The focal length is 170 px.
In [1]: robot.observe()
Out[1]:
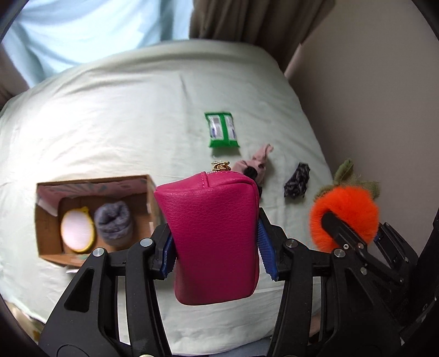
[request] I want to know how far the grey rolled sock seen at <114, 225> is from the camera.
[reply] About 259 mm
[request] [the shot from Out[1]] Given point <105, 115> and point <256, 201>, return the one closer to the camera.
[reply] Point <256, 201>
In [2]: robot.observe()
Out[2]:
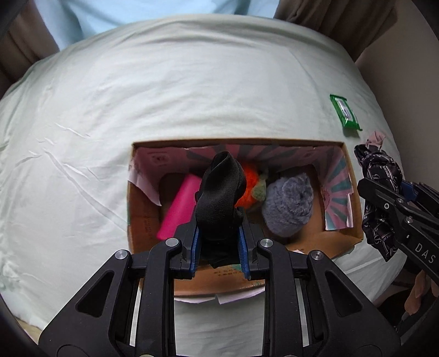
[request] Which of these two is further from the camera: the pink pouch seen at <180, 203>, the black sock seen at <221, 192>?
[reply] The pink pouch
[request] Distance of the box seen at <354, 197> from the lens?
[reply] About 197 mm
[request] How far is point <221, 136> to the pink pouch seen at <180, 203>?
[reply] About 148 mm
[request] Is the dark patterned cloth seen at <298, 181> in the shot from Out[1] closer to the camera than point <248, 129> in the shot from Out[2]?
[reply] No
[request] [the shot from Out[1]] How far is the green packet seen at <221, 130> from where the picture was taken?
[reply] About 410 mm
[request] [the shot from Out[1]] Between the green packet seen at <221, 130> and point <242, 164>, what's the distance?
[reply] About 100 mm
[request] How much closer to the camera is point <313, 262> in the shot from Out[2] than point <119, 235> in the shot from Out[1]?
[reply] 200 mm
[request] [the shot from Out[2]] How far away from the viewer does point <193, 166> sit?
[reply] About 238 mm
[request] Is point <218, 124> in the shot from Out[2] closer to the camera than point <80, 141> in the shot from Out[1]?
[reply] Yes
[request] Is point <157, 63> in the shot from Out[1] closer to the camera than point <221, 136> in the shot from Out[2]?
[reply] No
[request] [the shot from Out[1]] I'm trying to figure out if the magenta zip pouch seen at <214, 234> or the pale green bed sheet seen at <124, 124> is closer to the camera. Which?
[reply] The magenta zip pouch
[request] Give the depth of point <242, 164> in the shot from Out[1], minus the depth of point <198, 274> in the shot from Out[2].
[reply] 205 mm
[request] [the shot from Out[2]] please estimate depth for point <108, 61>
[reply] About 327 mm
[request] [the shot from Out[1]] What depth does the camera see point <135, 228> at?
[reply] About 318 mm
